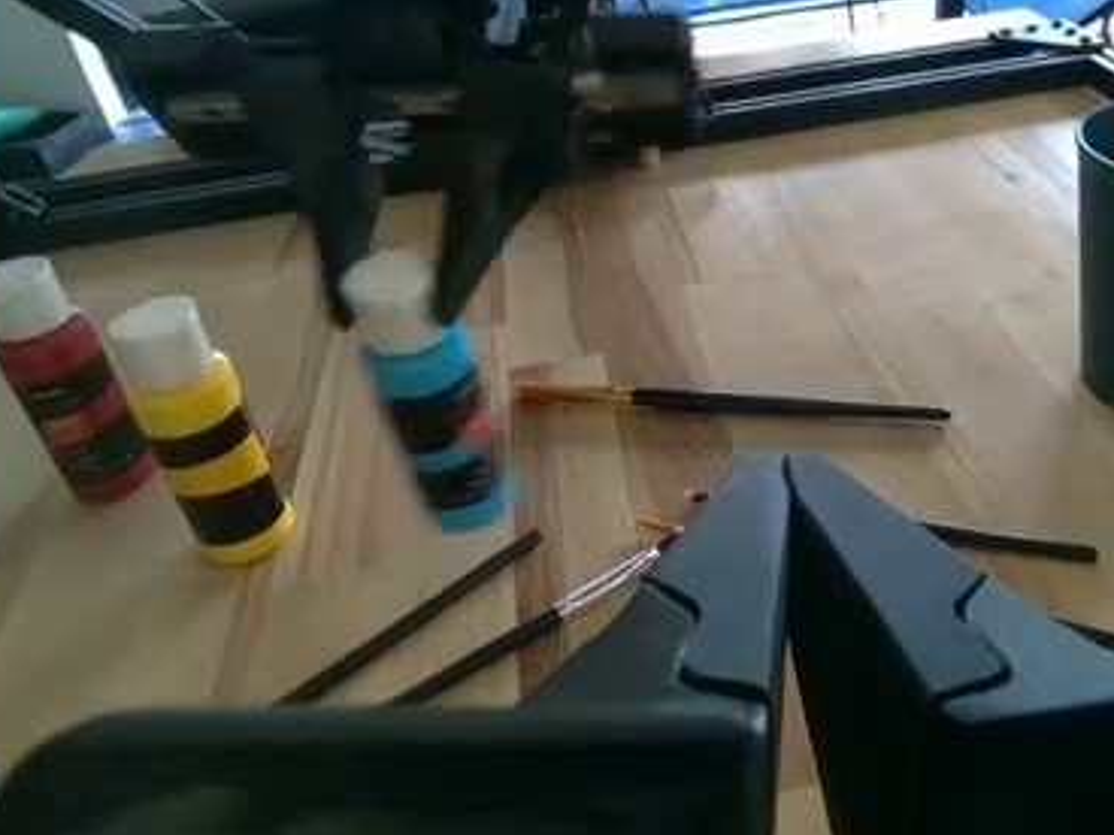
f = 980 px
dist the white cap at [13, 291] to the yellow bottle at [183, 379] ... 8.9 centimeters.
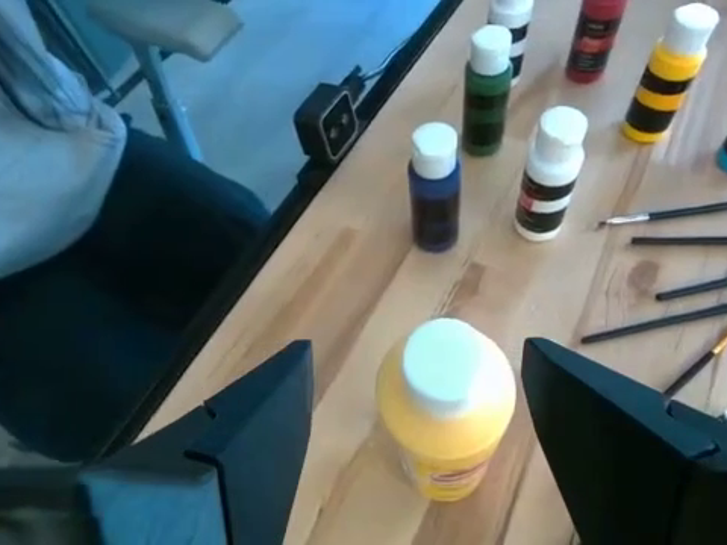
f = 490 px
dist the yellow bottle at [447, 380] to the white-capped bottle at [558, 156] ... 19.2 centimeters.
